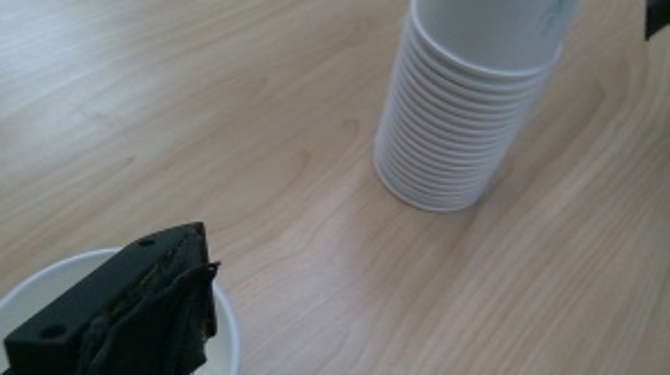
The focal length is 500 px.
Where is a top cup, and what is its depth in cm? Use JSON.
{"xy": [495, 5], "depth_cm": 18.7}
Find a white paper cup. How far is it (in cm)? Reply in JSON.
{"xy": [10, 314], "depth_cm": 14.1}
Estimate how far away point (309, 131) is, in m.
0.305
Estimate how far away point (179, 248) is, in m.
0.077
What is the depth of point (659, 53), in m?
0.432
